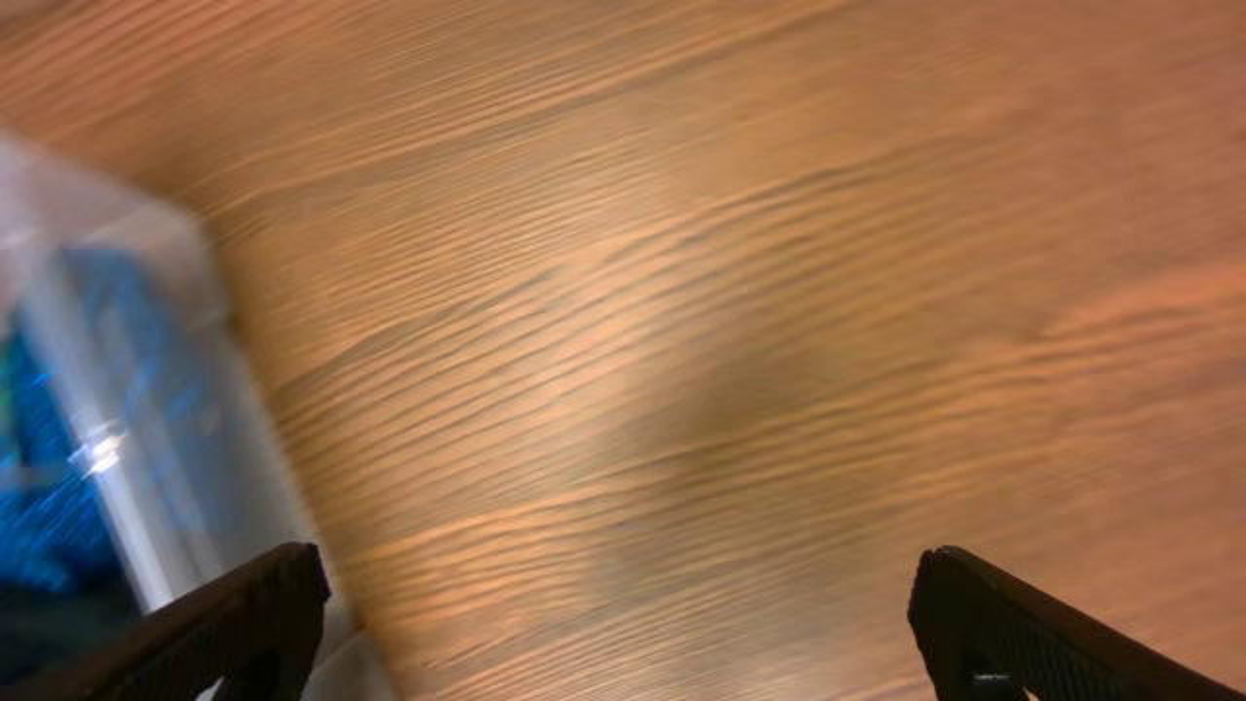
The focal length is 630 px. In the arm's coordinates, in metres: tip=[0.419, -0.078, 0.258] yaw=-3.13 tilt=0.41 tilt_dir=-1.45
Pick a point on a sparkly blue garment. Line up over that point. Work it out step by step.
Sparkly blue garment: pixel (59, 555)
Spot straight below the gripper: (639, 399)
Gap right in the picture ≈ -0.289 m
Gap up in the picture ≈ -0.078 m
Picture right, in the arm's axes = (cos(yaw), sin(yaw)) = (cos(-3.13), sin(-3.13)) = (-1.000, -0.012)
Picture up, in the arm's axes = (-sin(yaw), cos(yaw)) = (0.012, -1.000)
Move = gap right × picture right + gap up × picture up = -0.289 × (-1.000, -0.012) + (-0.078) × (0.012, -1.000) = (0.288, 0.081) m
New position = tip + move = (0.419, -0.078) + (0.288, 0.081) = (0.707, 0.003) m
Length of the move = √(0.288² + 0.081²) = 0.299 m
Lined up before the move (within 0.02 m)? 0.299 ≥ 0.02, so no
